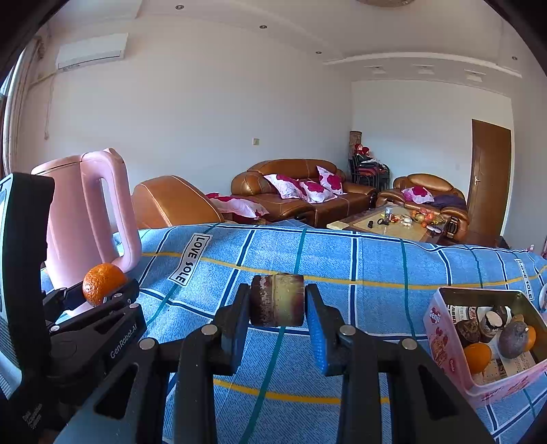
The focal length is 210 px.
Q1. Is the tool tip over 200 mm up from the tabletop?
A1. No.

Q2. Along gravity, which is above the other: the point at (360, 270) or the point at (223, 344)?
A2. The point at (223, 344).

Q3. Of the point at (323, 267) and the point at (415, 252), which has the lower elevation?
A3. The point at (323, 267).

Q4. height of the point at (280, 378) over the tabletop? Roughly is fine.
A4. 0 mm.

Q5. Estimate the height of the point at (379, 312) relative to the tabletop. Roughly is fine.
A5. 0 mm.

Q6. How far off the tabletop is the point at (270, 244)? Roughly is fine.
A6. 43 mm.

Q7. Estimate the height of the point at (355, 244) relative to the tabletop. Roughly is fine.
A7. 51 mm.

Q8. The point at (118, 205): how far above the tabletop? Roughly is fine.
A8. 132 mm.

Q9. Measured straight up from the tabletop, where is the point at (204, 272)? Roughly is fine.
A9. 21 mm.

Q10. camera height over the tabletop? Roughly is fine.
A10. 181 mm.

